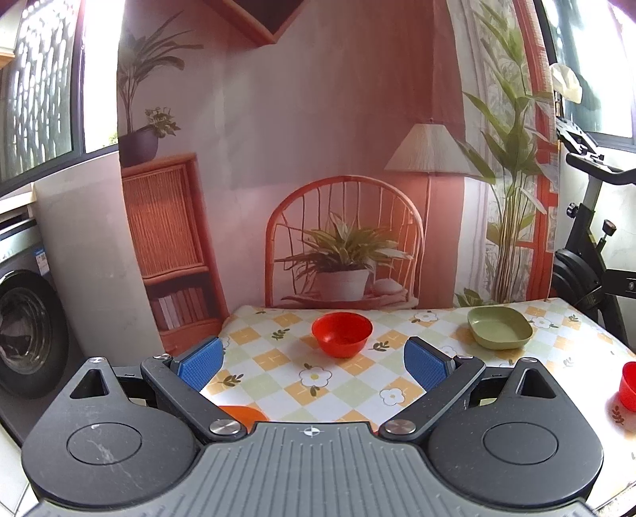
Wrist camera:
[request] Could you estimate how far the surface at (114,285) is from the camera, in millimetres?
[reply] 1045 millimetres.
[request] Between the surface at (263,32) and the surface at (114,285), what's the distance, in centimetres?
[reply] 107.9 centimetres.
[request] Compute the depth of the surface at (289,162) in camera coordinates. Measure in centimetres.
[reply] 64.5 centimetres.
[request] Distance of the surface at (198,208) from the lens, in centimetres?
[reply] 67.0 centimetres.
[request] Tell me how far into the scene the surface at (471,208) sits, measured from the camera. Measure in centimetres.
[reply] 72.0 centimetres.
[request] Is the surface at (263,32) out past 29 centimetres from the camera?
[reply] Yes.
